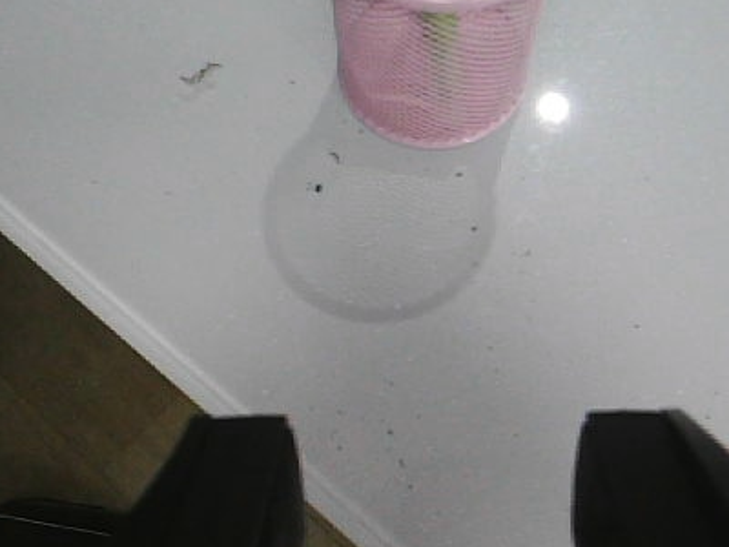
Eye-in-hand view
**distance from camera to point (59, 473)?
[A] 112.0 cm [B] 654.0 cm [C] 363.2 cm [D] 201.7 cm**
[A]

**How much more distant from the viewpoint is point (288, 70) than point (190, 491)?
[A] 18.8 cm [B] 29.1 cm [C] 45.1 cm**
[B]

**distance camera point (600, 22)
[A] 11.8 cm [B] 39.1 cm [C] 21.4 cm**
[B]

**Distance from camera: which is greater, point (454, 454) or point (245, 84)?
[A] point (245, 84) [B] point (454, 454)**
[A]

